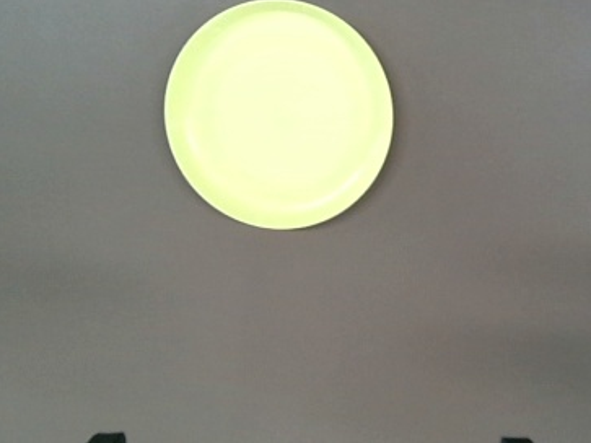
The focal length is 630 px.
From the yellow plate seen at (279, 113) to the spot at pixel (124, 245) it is 18 cm.
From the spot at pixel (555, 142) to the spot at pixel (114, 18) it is 38 cm.
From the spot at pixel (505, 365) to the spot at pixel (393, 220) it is 17 cm.
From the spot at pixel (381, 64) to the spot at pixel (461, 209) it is 14 cm.
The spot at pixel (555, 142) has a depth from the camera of 51 cm.
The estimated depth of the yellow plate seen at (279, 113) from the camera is 53 cm.
